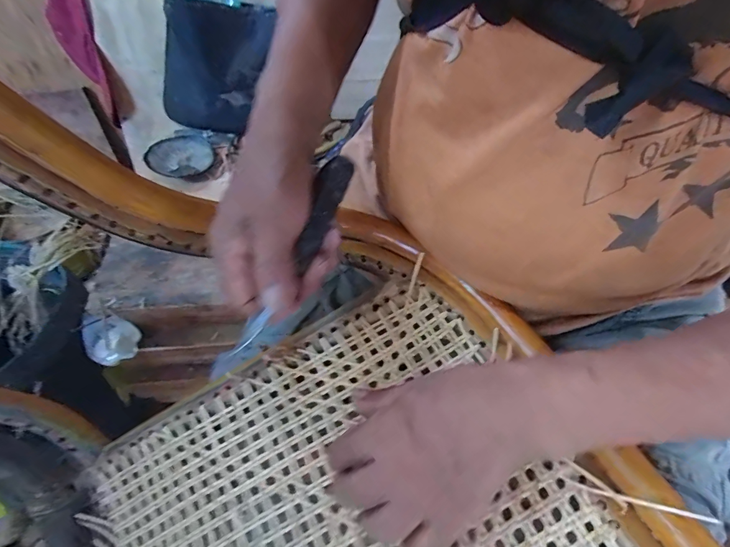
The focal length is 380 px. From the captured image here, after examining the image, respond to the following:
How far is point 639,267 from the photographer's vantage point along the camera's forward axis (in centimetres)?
24.3

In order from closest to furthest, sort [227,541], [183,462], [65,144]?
1. [65,144]
2. [227,541]
3. [183,462]

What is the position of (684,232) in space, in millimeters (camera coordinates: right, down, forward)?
(193, -25, 229)

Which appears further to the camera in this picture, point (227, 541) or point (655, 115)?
point (227, 541)

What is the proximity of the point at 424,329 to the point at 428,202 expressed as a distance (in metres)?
0.102

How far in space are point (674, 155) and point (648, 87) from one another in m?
0.045

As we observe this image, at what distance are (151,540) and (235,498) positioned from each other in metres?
0.082

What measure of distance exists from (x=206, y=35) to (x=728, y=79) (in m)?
0.579

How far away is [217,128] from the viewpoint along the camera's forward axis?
639mm

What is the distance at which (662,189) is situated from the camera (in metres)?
0.207

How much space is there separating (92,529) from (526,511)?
13.94 inches

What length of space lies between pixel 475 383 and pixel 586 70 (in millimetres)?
177

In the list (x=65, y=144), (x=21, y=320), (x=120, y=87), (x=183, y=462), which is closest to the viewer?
(x=65, y=144)

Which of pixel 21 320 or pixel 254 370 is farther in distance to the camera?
pixel 21 320

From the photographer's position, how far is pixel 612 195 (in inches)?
8.73

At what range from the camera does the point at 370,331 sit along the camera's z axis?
31.4 centimetres

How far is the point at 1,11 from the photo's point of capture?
78.7cm

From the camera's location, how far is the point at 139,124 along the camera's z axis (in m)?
0.694

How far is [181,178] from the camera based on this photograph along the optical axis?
55.5 cm

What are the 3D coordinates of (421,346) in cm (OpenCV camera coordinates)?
(4.5, 5.8, 30.1)

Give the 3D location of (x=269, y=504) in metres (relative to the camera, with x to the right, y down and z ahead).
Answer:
(-0.071, 0.173, 0.283)

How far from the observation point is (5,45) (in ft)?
2.867
